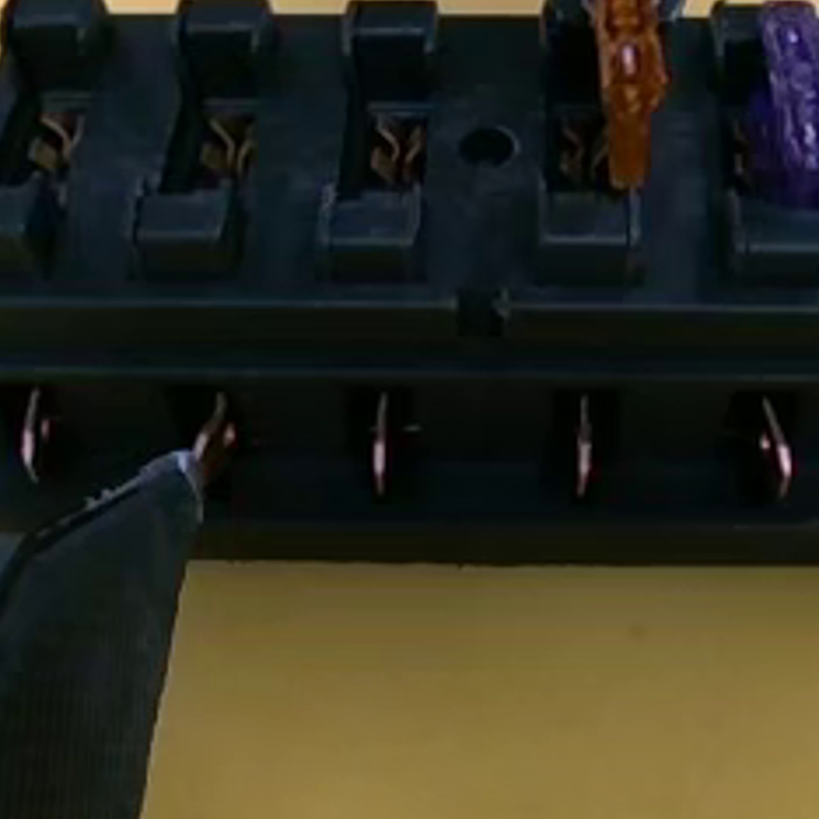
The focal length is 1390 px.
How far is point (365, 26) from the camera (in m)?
0.12
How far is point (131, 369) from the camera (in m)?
0.11
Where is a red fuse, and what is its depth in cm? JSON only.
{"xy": [628, 40], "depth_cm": 11.2}
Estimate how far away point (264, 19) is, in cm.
12.3
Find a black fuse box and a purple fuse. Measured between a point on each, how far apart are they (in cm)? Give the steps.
Black fuse box: pixel (334, 225), depth ≈ 10.9 cm
Purple fuse: pixel (792, 127), depth ≈ 11.2 cm
Difference across the image ≈ 3.8 cm
Depth difference = 11.2 - 10.9 = 0.3 cm
Distance = √(difference across the image² + depth difference²) = √(3.8² + 0.3²) = 3.8 cm
